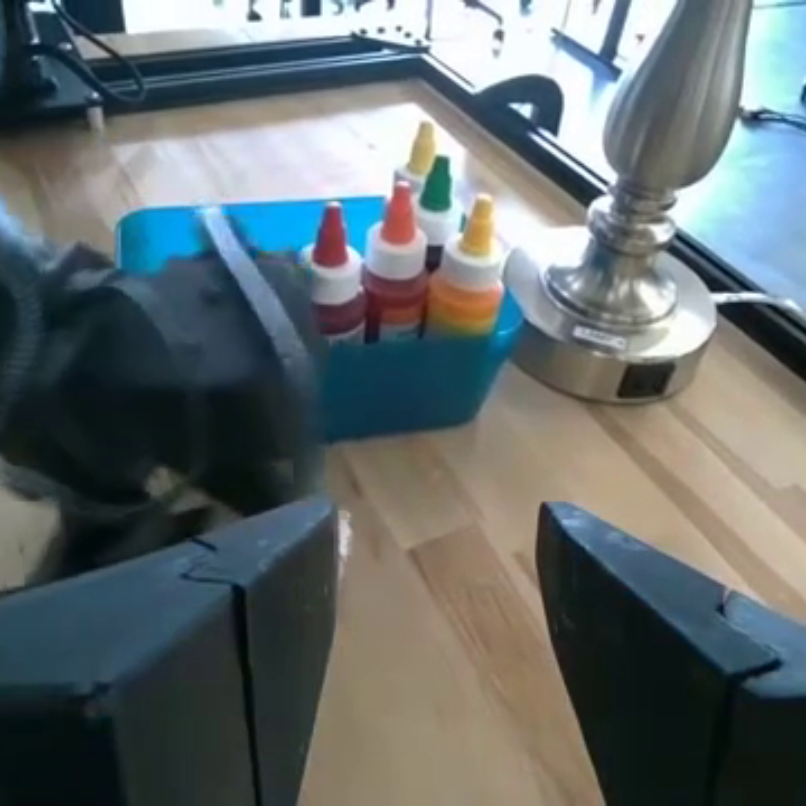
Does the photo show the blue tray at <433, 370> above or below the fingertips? above
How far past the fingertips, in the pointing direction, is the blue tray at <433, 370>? roughly 23.1 cm
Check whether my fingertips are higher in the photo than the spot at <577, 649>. yes
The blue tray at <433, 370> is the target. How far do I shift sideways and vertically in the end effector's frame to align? right: 1.4 cm, down: 5.0 cm
